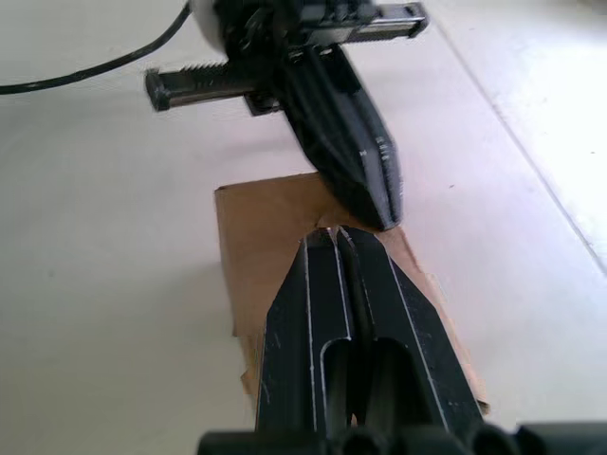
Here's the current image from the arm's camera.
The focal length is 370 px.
(1) distance from point 542,172 to point 327,155? Answer in cm. Digits only.
Solution: 19.3
(2) Measured from the camera, is point 19,86 farther than point 390,146?
Solution: Yes.
(3) For this image, determine the depth of point 542,172. Answer in cm. Digits only.
Solution: 24.8
(4) In this picture, how far from the camera is point 327,155? Answer in cm. Digits only.
Solution: 13.2
(5) Can you tell if point 585,279 is closer to the camera than point 340,278?
Solution: No.
(6) From the camera, how far is point 258,39? Answer in cm. Digits only.
Solution: 13.7
